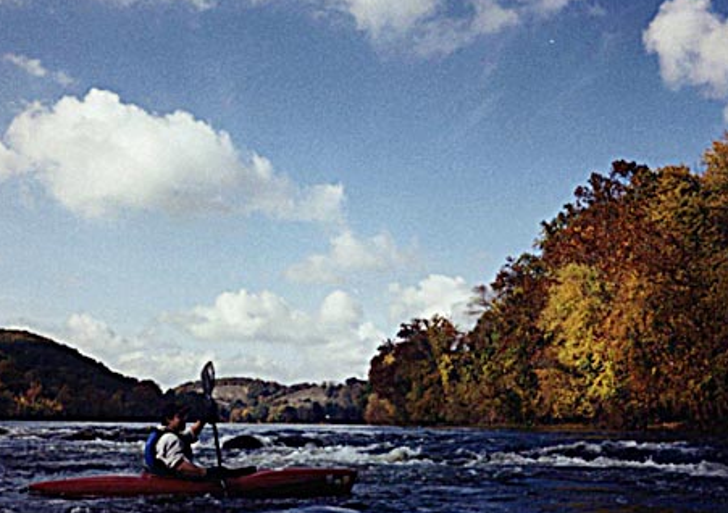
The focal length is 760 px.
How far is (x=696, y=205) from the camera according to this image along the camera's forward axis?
97.7 ft

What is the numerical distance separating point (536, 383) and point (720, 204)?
70.2ft

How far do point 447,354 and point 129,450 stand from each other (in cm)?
4076

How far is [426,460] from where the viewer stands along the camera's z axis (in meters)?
19.0

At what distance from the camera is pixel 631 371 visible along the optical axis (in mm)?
30139

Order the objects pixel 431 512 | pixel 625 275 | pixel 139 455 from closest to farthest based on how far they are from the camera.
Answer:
pixel 431 512, pixel 139 455, pixel 625 275

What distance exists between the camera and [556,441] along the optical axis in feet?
88.0

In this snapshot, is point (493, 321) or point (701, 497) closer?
point (701, 497)

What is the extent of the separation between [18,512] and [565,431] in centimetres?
3012

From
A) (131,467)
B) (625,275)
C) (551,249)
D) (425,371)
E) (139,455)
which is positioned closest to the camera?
(131,467)

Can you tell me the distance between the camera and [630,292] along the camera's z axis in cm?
3014

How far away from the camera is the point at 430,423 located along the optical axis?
194 feet

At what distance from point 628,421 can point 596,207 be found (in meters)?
15.7

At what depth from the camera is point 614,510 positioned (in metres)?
10.4

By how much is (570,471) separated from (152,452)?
29.5ft

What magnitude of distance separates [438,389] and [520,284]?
12.8 metres

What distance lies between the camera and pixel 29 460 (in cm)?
1834

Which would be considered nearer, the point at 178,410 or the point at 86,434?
the point at 178,410

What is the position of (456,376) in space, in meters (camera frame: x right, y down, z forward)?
(7.17, 9.44, 59.94)

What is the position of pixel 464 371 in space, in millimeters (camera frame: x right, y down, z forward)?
(7583, 8814, 58354)

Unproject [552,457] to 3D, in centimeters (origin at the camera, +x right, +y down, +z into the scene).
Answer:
(480, 513, 1962)

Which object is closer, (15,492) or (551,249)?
(15,492)

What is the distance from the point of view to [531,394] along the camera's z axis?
158ft
